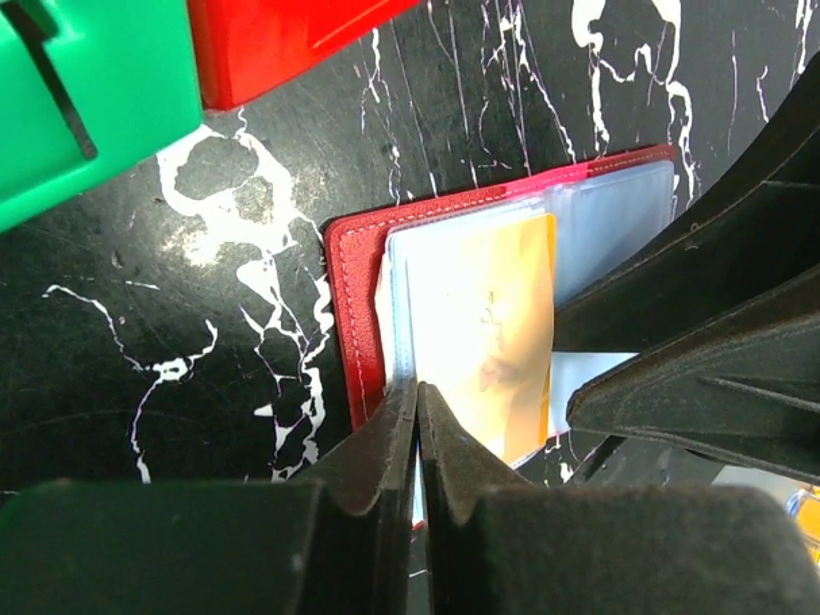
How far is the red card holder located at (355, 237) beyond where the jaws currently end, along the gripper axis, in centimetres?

About 1.9 centimetres.

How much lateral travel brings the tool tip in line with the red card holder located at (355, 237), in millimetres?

It comes to 15 millimetres to the left.

